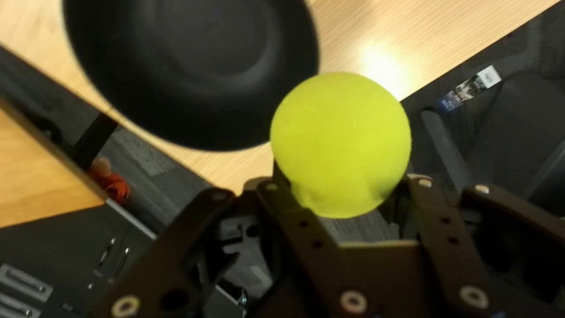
Query: I'm trying to figure out if the yellow-green ball seen at (340, 136) or the surface at (453, 80) is closer to the camera. Which?
Result: the yellow-green ball seen at (340, 136)
Query: The surface at (46, 299) — depth?
Result: 113.8 centimetres
Query: i need the depth for the surface at (72, 121)
Result: 128.0 centimetres
Query: the depth at the surface at (496, 147)?
Result: 93.7 centimetres
Query: Depth of the surface at (61, 103) from the viewer?
Result: 123.4 centimetres
Query: Which one is farther, camera-wise: the surface at (359, 297) or the surface at (363, 167)?
Result: the surface at (363, 167)
